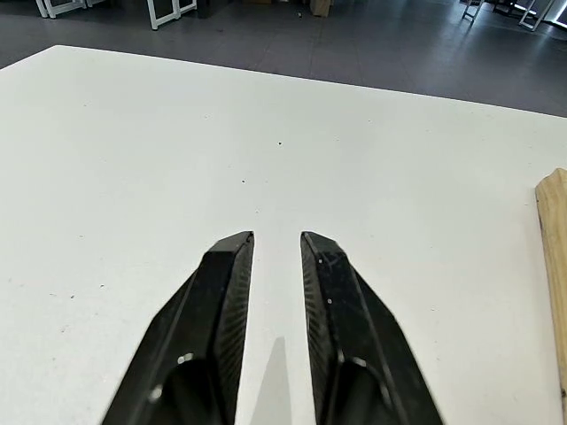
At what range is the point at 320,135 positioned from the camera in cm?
28.7

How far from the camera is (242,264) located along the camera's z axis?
7.9 cm

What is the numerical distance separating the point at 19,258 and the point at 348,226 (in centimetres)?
21.1

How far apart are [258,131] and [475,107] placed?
1.023 feet

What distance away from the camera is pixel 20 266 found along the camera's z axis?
6.18 inches

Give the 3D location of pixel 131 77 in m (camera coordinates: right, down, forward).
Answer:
(-0.198, -0.193, 0.346)

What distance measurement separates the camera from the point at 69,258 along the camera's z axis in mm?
164

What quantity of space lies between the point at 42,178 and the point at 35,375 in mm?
157

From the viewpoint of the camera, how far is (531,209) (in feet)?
0.754

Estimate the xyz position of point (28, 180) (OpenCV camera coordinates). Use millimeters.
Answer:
(-198, -36, 206)

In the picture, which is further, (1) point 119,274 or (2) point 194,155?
(2) point 194,155

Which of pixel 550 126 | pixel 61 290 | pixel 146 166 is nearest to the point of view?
pixel 61 290

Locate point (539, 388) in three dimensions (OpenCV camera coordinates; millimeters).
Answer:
(128, 81, 132)

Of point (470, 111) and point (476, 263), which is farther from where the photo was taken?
point (470, 111)

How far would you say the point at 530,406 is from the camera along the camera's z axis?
0.126 meters

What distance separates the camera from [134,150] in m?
0.242

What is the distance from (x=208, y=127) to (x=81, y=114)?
13.1cm

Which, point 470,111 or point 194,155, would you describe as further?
point 470,111

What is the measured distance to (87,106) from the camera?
0.946 feet

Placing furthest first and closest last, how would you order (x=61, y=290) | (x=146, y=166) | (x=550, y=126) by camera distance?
(x=550, y=126) > (x=146, y=166) > (x=61, y=290)

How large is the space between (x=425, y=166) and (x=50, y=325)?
30.5 cm

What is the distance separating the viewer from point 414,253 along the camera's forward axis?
18.5 cm

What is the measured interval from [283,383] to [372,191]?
0.166 m
